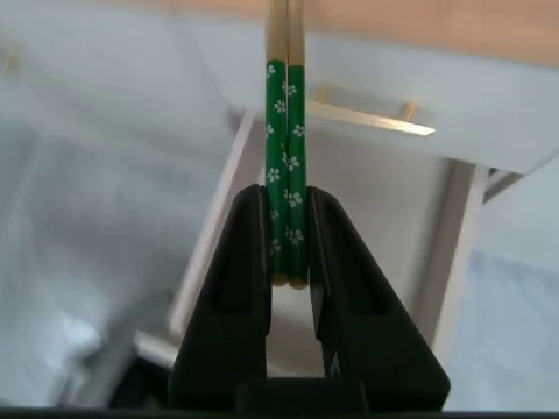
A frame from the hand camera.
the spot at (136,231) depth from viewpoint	1089 mm
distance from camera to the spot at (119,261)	1081 mm
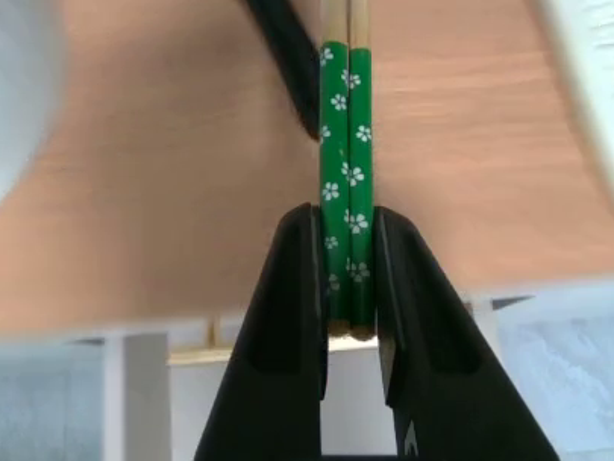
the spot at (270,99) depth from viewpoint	219 mm
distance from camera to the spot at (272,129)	214 mm
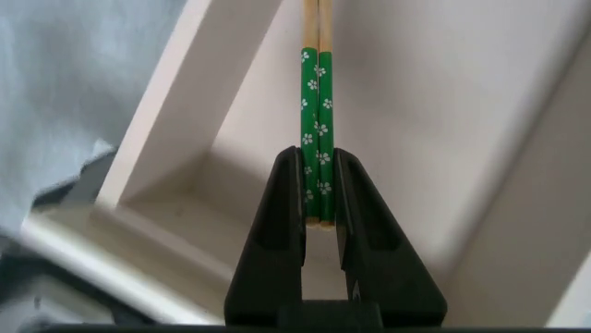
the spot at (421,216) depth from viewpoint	329 mm
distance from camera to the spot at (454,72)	324 mm
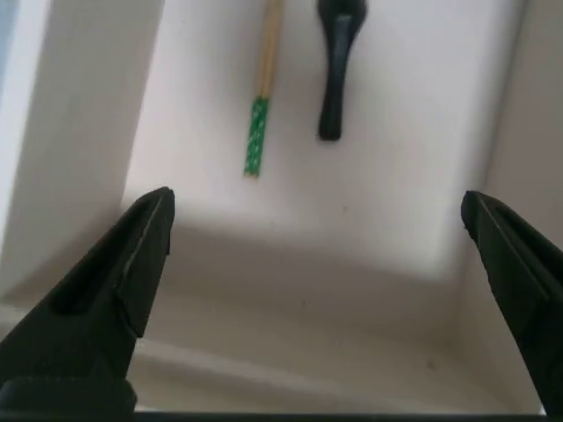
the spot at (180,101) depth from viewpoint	345 mm
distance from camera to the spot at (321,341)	284 mm
